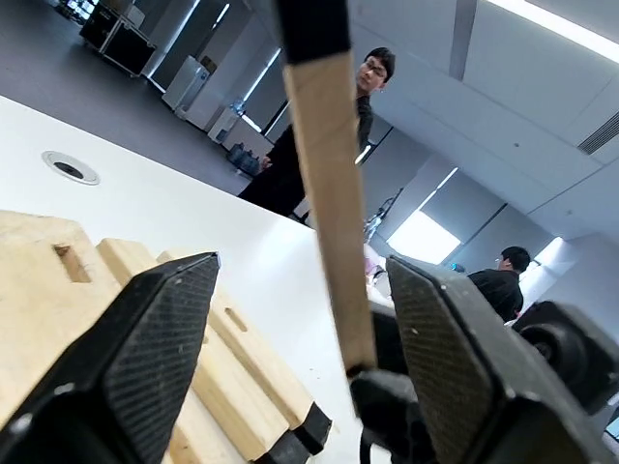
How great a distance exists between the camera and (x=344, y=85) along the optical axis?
75mm

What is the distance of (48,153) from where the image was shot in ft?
1.071

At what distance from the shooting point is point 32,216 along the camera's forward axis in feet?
0.660

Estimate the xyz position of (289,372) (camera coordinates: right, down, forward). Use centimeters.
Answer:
(-1.8, 11.8, 27.5)

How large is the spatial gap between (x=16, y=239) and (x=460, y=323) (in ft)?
0.787

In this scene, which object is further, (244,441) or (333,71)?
(244,441)

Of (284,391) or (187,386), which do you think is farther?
(284,391)

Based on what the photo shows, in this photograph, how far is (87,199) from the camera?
12.32 inches

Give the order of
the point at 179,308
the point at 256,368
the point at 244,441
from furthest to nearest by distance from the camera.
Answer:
the point at 256,368, the point at 244,441, the point at 179,308

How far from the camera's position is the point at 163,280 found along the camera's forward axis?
68mm

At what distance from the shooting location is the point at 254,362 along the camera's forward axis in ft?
0.840

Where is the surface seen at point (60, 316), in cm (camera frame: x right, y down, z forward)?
(-13.4, 3.8, 15.9)

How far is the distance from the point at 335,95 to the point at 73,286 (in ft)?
0.637

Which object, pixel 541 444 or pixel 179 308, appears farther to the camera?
pixel 179 308

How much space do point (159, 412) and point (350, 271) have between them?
0.225 ft

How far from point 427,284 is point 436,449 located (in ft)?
0.121

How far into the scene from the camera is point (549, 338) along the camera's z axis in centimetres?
13.6

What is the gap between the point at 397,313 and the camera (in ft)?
0.290

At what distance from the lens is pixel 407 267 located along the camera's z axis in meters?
0.081

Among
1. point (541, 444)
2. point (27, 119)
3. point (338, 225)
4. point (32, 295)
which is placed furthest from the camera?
point (27, 119)

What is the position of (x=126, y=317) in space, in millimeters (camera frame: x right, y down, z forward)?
(-36, 14, 59)

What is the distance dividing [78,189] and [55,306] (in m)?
0.211
